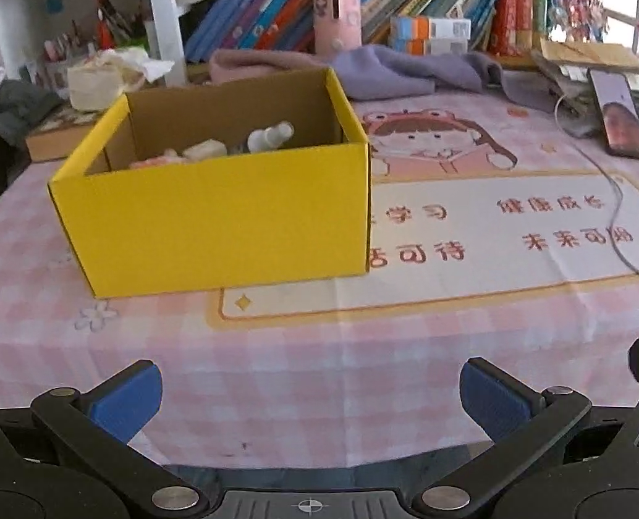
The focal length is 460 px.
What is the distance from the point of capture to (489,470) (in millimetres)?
66

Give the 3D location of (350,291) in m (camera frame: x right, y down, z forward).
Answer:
(0.024, 0.026, 0.364)

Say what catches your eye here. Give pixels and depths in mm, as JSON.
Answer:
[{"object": "yellow box", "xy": [212, 209], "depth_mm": 321}, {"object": "pink checked tablecloth", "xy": [311, 382], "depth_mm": 344}, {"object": "small white bottle", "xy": [271, 135], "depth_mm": 432}, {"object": "printed mat", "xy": [497, 227], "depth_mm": 425}]

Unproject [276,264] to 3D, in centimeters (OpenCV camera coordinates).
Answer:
(-3.4, 0.4, 36.1)

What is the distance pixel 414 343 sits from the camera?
12.86 inches

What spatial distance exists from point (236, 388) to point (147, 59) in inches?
21.34

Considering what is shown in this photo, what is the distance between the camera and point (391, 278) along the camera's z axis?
14.77 inches

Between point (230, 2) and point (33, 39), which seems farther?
point (33, 39)

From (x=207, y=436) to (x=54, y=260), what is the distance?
0.769 ft

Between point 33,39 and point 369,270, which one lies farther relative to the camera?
point 33,39

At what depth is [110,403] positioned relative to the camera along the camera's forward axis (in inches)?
4.05

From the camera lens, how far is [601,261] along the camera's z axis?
0.376 m

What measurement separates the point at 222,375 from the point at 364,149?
0.197m

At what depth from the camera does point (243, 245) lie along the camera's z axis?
34.5cm

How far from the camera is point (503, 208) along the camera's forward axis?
1.474ft

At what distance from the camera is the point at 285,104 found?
48.5cm

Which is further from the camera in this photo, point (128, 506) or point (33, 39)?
point (33, 39)

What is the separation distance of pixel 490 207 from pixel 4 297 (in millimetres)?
499
